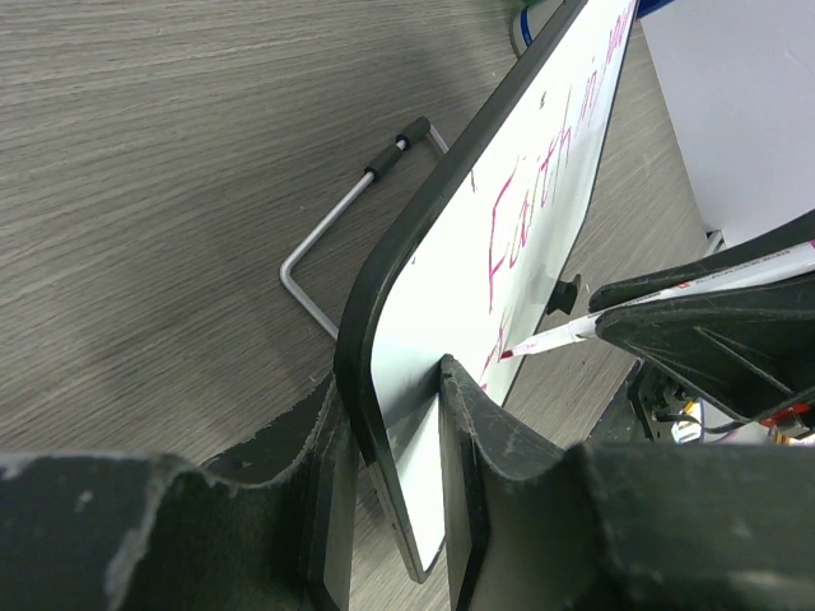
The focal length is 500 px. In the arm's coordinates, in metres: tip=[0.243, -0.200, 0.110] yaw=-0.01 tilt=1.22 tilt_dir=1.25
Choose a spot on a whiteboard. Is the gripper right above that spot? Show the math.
Whiteboard: at (456, 280)
Where the gripper would land: (257, 387)
Gap right in the picture ≈ -0.001 m
Gap up in the picture ≈ 0.021 m
Picture right, in the arm's axes = (cos(yaw), sin(yaw)) = (cos(-0.01), sin(-0.01)) = (1.000, -0.010)
Picture up, in the arm's axes = (-sin(yaw), cos(yaw)) = (0.010, 1.000)
Move = gap right * picture right + gap up * picture up = -0.001 * (1.000, -0.010) + 0.021 * (0.010, 1.000) = (-0.001, 0.021) m
Target = tip + move = (0.243, -0.200) + (-0.001, 0.021) = (0.242, -0.179) m
Length of the move = sqrt((-0.001)^2 + 0.021^2) = 0.021 m
Lined up (within 0.02 m)? 0.021 >= 0.02, so no
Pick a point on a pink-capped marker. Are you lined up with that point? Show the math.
Pink-capped marker: at (793, 261)
Where the gripper would land: (257, 387)
Gap right in the picture ≈ 0.134 m
Gap up in the picture ≈ 0.043 m
Picture right, in the arm's axes = (cos(yaw), sin(yaw)) = (cos(-0.01), sin(-0.01)) = (1.000, -0.010)
Picture up, in the arm's axes = (-sin(yaw), cos(yaw)) = (0.010, 1.000)
Move = gap right * picture right + gap up * picture up = 0.134 * (1.000, -0.010) + 0.043 * (0.010, 1.000) = (0.134, 0.042) m
Target = tip + move = (0.243, -0.200) + (0.134, 0.042) = (0.377, -0.158) m
Length of the move = sqrt(0.134^2 + 0.042^2) = 0.140 m
Lined up (within 0.02 m)? 0.140 >= 0.02, so no
